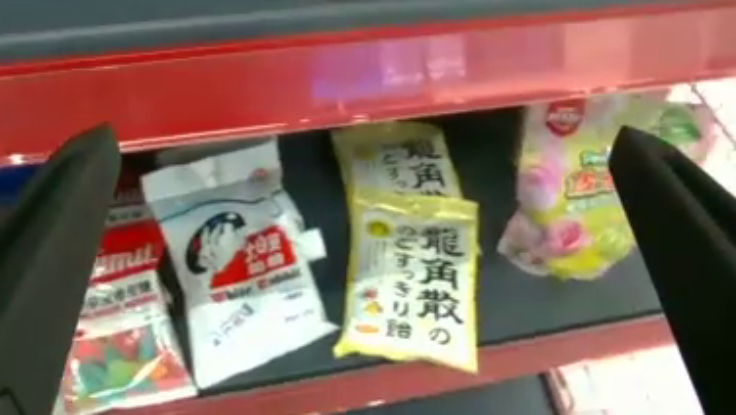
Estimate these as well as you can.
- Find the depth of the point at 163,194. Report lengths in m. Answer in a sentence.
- The range from the camera to the point at 163,194 is 0.623m.
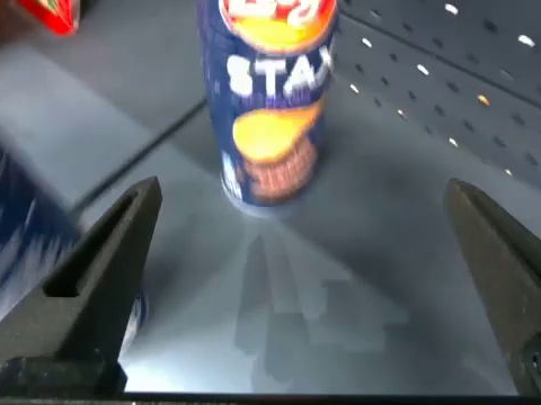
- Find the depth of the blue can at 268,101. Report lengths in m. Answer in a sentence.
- The range from the camera to the blue can at 268,101 is 0.165m.
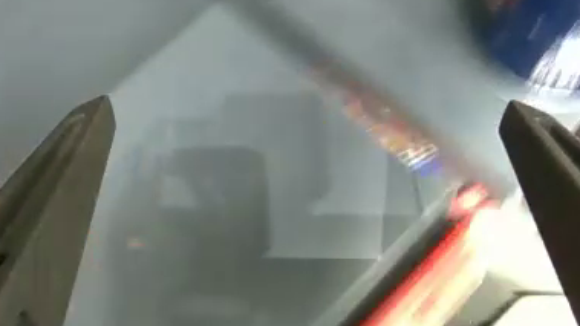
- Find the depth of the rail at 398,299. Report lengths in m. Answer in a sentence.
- The range from the camera to the rail at 398,299 is 0.185m.
